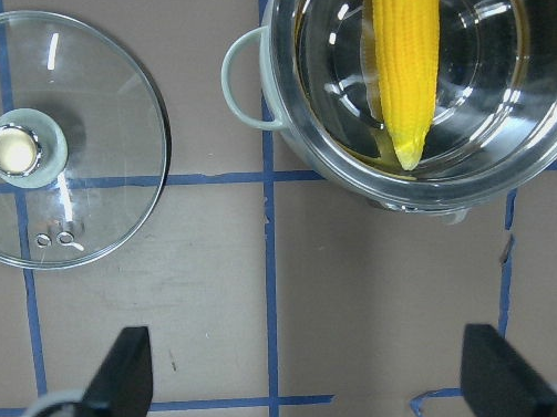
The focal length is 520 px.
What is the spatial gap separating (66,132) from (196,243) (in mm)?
161

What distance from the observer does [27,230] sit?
0.498 metres

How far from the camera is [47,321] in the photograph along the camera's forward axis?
0.515m

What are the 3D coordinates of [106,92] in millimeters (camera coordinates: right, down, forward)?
(-159, -108, 479)

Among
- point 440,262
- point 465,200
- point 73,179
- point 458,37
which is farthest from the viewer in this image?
point 440,262

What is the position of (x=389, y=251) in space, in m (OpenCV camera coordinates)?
(0.110, 0.043, 0.519)

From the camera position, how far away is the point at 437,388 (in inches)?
21.58

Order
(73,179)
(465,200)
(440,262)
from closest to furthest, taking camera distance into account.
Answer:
(465,200) → (73,179) → (440,262)

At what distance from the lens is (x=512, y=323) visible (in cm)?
53.9

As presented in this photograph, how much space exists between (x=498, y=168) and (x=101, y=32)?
0.356 metres

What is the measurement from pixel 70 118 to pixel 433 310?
1.323ft

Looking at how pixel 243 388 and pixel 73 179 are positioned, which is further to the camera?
pixel 243 388

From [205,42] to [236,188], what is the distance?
138mm

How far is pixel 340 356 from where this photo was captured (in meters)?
0.536

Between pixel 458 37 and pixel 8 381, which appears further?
pixel 8 381

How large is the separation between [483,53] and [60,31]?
0.374 meters

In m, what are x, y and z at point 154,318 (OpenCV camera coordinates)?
(-0.125, 0.111, 0.520)

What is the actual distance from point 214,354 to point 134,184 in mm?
191

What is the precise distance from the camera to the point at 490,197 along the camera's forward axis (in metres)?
0.378

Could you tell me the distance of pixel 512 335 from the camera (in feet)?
1.776

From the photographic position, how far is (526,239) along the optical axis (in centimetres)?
52.3

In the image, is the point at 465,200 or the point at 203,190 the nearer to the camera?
the point at 465,200

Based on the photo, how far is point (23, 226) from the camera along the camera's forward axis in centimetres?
49.7
